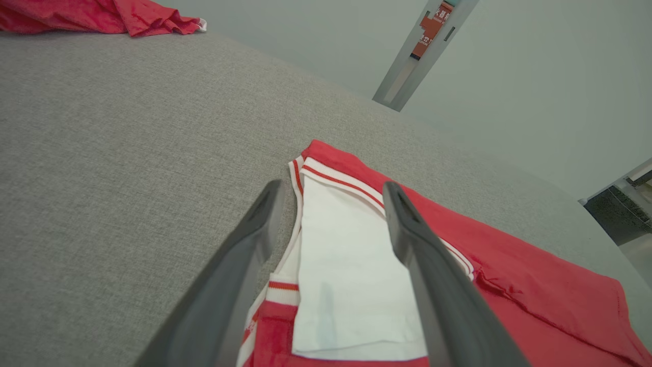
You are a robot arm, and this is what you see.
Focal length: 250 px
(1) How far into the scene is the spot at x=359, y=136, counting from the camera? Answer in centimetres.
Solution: 30.8 cm.
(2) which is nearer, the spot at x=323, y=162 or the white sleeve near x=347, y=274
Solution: The white sleeve near x=347, y=274.
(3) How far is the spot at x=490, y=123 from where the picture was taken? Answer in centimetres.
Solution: 75.5 cm.
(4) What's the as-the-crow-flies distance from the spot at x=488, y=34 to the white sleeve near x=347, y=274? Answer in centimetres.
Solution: 70.5 cm.
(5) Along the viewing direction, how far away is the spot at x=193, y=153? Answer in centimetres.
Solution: 19.8 cm.
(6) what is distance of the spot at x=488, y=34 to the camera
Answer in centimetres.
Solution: 59.2 cm.
